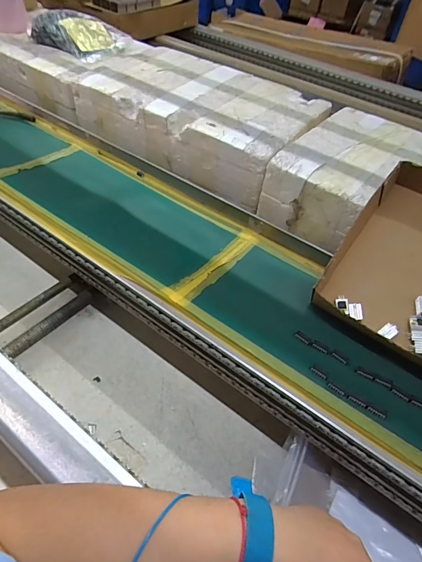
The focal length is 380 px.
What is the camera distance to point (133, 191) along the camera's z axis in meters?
0.613

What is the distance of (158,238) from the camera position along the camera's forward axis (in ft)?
1.790

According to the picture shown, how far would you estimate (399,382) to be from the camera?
0.399m

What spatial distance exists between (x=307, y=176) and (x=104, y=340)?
386mm

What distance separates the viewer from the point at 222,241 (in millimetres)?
546

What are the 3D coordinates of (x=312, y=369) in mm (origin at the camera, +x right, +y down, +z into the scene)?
(107, 94, 398)

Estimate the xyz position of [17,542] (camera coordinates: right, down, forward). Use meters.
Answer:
(-0.118, 0.160, 0.230)

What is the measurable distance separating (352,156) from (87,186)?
1.428 feet

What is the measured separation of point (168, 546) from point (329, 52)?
56.10 inches

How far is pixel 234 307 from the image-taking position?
46.0 cm

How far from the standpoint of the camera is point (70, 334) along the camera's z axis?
54.6cm

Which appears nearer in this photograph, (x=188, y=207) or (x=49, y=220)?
(x=49, y=220)

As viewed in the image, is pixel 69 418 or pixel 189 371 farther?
pixel 189 371

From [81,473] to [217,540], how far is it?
0.422 feet

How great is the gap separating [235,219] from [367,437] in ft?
1.128

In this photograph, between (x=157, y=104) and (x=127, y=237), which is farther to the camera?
(x=157, y=104)

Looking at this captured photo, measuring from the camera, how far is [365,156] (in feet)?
2.040

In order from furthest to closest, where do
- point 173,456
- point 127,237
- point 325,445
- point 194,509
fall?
point 127,237 > point 173,456 > point 325,445 > point 194,509

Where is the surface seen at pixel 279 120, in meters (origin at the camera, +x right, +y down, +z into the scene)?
(0.125, -0.293, 0.689)

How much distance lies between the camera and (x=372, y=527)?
39.8cm

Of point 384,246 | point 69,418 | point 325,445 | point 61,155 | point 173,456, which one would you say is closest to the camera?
point 69,418

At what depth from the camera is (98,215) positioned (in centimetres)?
56.6

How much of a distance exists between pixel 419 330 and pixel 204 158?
44.8 centimetres
